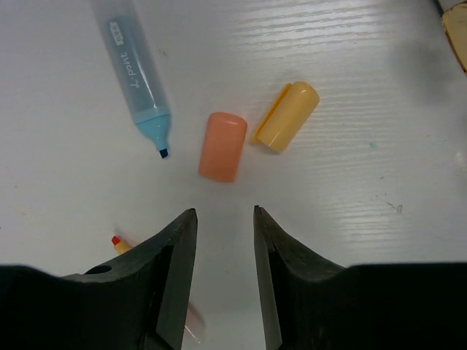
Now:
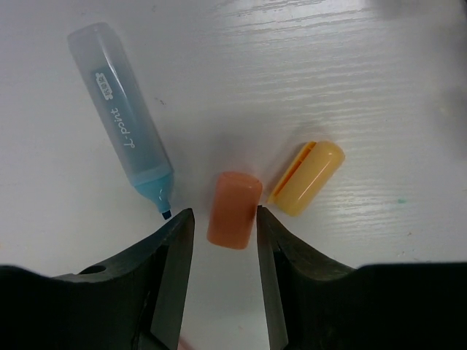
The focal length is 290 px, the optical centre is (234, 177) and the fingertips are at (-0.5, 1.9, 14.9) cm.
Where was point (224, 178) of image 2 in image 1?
[214, 118]
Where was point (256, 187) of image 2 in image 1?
[242, 126]
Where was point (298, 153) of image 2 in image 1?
[278, 94]
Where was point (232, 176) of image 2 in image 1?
[221, 117]
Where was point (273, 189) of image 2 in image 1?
[257, 127]
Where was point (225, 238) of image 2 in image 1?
[214, 172]
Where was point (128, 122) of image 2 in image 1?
[135, 65]
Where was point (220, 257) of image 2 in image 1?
[210, 192]
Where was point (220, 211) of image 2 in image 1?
[211, 149]
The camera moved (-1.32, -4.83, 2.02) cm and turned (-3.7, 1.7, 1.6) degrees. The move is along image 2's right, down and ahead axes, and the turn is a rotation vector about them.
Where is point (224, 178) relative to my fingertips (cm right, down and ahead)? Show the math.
In image 1: (214, 118)
Lens distortion: small
Corrected for the turn = (214, 118) rotated by (3.7, -1.7, -1.6) degrees = (203, 99)
Shift in y = 99 - 178 = -79 px
Pixels from centre = 99 - 177 = -78 px
Depth = (focal length * move down - pixels from centre * move ahead) / shift = (290 * (-4.83) - (-78) * 2.02) / (-79) = (-1400.7 - (-157.56)) / (-79) = -1243.14 / (-79) = 15.7 cm
Right of the camera = (x - centre x) * depth / focal length = (224 - 234) * 15.7 / 290 = -0.5 cm
Down from the camera = (y - centre y) * depth / focal length = (178 - 177) * 15.7 / 290 = 0.1 cm
Offset = (right, down, depth) - fingertips = (-0.5, 0.1, 15.7) - (-0.5, 1.9, 14.9) = (0.0, -1.8, 0.8) cm
Would closing now pinch that exact spot? no
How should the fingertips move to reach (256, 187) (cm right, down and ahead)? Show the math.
In image 1: (242, 126)
Lens distortion: small
Corrected for the turn = (242, 126) rotated by (3.7, -1.7, -1.6) degrees = (232, 106)
Shift in y = 106 - 187 = -81 px
Pixels from centre = 106 - 177 = -71 px
Depth = (focal length * move down - pixels from centre * move ahead) / shift = (290 * (-4.83) - (-71) * 2.02) / (-81) = (-1400.7 - (-143.42)) / (-81) = -1257.28 / (-81) = 15.5 cm
Right of the camera = (x - centre x) * depth / focal length = (256 - 234) * 15.5 / 290 = 1.2 cm
Down from the camera = (y - centre y) * depth / focal length = (187 - 177) * 15.5 / 290 = 0.5 cm
Offset = (right, down, depth) - fingertips = (1.2, 0.5, 15.5) - (-0.5, 1.9, 14.9) = (1.7, -1.4, 0.6) cm
Would closing now pinch that exact spot? maybe
